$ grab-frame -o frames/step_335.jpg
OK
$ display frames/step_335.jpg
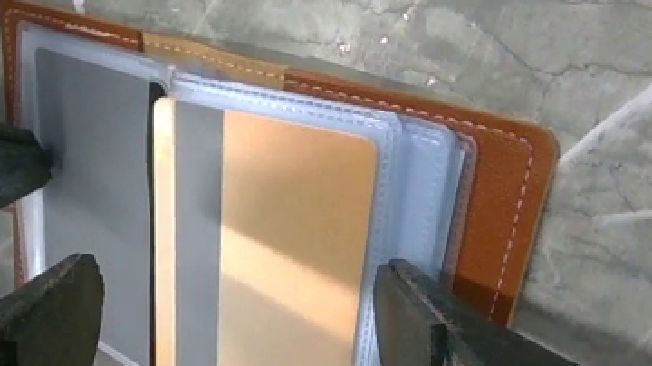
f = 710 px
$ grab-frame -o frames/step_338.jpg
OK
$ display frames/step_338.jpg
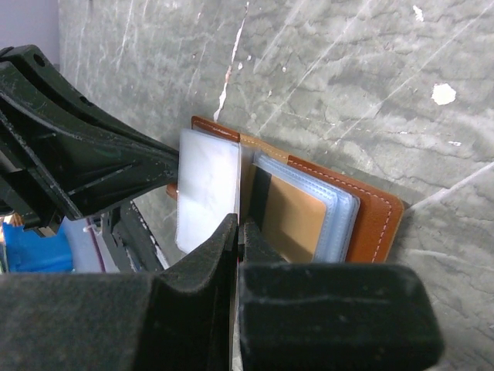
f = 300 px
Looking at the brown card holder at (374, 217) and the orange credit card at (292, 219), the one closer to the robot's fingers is the orange credit card.
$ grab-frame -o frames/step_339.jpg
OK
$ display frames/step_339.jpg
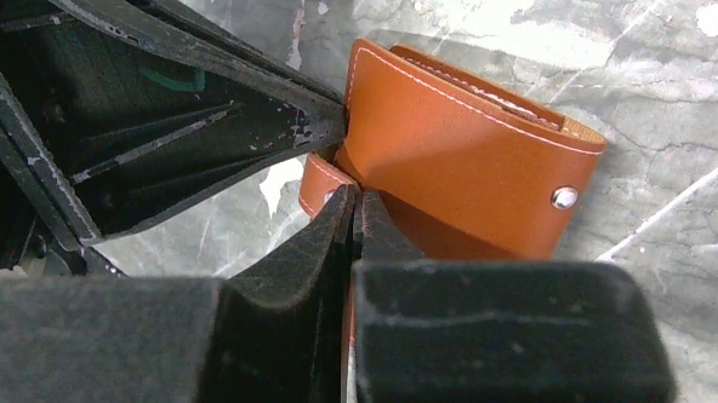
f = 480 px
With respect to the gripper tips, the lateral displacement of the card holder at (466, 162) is 28 mm right.
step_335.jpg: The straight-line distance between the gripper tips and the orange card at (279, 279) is 16 mm.
